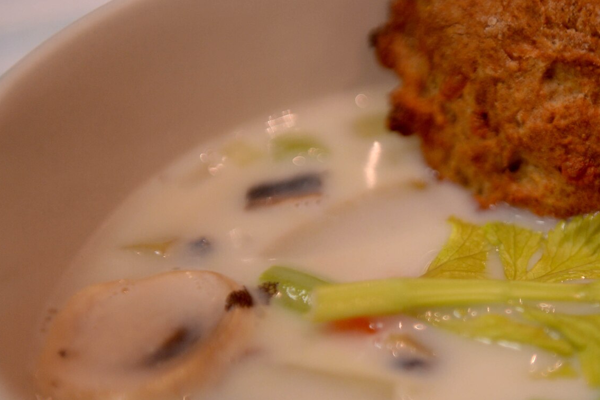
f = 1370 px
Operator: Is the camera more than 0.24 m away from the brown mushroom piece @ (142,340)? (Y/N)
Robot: N
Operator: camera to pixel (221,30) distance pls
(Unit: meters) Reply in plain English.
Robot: The depth of pixel (221,30) is 0.212 m.
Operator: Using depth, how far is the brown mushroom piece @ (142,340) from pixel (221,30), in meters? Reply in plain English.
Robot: The direct distance between the brown mushroom piece @ (142,340) and pixel (221,30) works out to 0.061 m.
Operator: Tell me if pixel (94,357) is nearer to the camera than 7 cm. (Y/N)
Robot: N
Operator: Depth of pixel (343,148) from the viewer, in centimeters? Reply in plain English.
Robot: From the viewpoint of this photo, pixel (343,148) is 21.5 cm away.
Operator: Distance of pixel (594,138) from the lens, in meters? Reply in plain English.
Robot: The distance from the camera to pixel (594,138) is 0.189 m.
